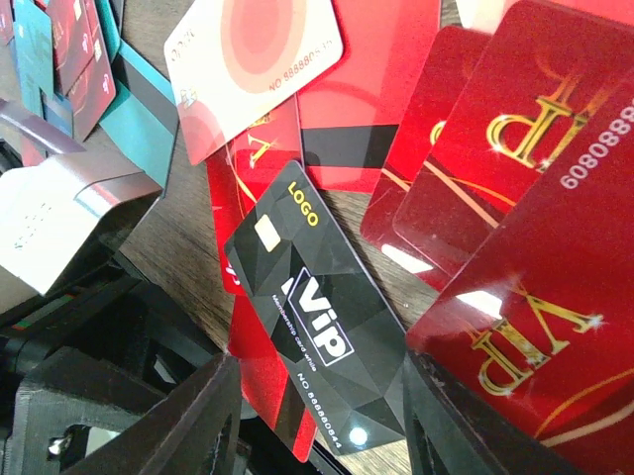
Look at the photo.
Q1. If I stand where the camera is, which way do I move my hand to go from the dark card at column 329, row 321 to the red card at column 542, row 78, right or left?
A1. Right

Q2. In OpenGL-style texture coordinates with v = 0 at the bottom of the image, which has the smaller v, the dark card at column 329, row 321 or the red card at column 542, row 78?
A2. The dark card

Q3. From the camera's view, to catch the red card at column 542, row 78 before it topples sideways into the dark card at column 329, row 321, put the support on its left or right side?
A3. Left

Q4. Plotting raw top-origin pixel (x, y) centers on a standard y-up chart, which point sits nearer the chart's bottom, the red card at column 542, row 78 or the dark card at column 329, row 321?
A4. The red card

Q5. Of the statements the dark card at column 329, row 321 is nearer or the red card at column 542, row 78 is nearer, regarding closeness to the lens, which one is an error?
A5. The dark card is nearer

